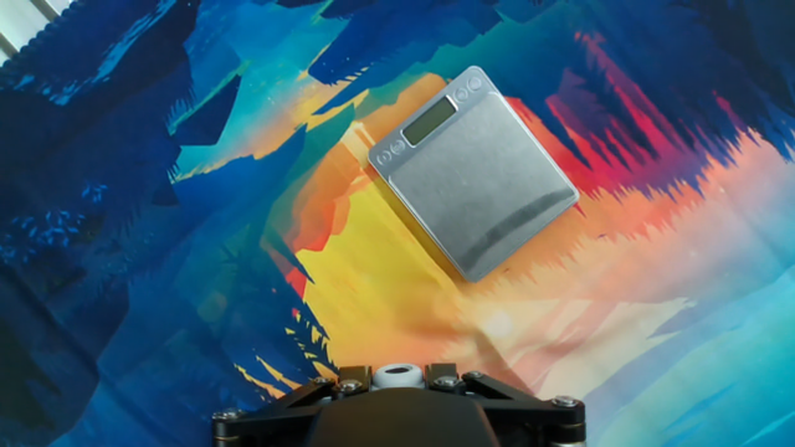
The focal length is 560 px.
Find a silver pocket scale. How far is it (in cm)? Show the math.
Location: (465, 165)
Opposite edges: (420, 109), (527, 241)
Apparent size = √((527 − 420)² + (241 − 109)²) = 170 px
Physical size ≈ 12.8 cm
Depth = focal length × physical size ÷ apparent size = 560 × 12.8 ÷ 170 = 42.2 cm
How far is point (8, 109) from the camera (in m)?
0.42
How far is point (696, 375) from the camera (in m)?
0.45
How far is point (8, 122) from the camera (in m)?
0.42
